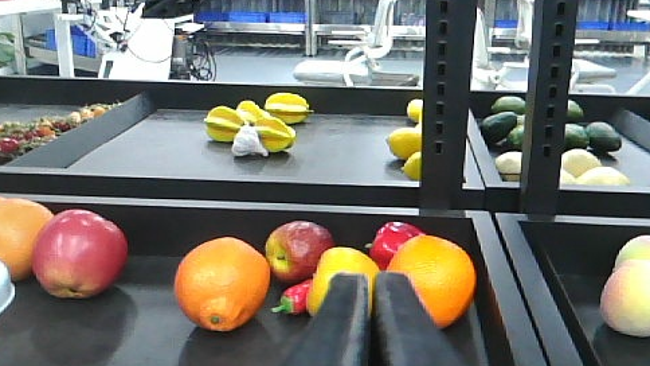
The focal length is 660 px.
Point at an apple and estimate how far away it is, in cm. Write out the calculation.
Pixel: (81, 249)
Endpoints: (57, 297), (98, 216)
Span in the image = √((98 − 57)² + (297 − 216)²) = 91 px
True span ≈ 9.3 cm
Depth = focal length × true span ÷ span in the image = 660 × 9.3 ÷ 91 = 67.5 cm
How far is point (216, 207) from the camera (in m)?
0.826
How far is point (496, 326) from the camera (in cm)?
60.9
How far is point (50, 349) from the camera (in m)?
0.641
